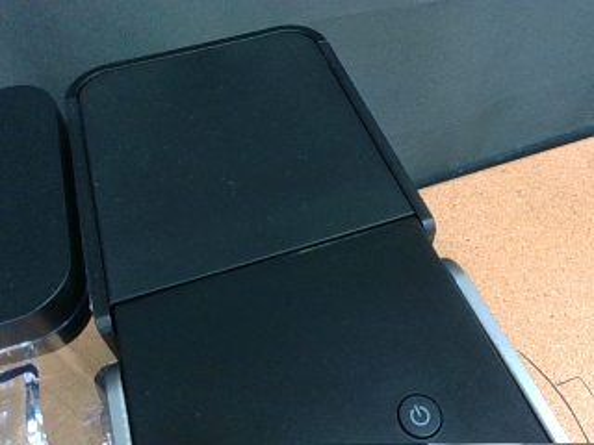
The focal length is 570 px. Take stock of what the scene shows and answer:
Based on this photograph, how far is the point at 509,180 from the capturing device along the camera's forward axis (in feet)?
2.003

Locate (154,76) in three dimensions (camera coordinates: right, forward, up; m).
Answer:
(-0.067, 0.252, 0.064)

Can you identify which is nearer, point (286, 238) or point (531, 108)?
point (286, 238)

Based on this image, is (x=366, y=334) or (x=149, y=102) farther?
(x=149, y=102)

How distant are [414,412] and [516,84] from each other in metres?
0.501

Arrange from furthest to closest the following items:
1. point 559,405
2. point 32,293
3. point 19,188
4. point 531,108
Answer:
1. point 531,108
2. point 559,405
3. point 19,188
4. point 32,293

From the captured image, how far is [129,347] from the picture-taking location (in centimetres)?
17.5

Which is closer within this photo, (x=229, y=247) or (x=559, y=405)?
(x=229, y=247)

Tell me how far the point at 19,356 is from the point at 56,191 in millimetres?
60

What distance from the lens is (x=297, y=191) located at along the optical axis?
0.211 meters

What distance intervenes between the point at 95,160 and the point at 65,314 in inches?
2.44

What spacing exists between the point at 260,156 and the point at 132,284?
70 millimetres

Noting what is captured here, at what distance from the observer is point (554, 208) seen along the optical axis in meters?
0.587

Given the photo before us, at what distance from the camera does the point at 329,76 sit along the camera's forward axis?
251 millimetres

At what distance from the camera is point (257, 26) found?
43.3 cm

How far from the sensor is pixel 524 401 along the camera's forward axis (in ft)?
0.532

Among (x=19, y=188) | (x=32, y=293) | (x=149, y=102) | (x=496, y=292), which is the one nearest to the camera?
(x=32, y=293)

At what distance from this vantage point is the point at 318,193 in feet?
0.692

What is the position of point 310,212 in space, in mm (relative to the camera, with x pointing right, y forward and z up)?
(2, 206, 4)

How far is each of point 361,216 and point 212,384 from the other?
0.256 ft

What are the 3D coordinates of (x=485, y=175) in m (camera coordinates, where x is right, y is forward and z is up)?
(0.194, 0.617, 0.051)

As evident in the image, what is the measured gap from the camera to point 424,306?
0.181 meters

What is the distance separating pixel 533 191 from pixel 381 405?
497 mm
